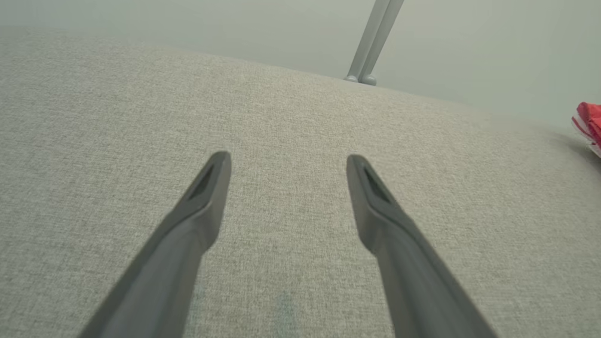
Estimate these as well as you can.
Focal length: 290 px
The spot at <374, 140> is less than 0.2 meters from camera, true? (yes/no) No.
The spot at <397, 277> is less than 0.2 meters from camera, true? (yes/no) Yes.
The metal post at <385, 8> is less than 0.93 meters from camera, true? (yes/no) Yes.
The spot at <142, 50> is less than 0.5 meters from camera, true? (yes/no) Yes.
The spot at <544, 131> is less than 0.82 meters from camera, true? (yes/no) Yes.
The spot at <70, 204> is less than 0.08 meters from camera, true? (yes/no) No.
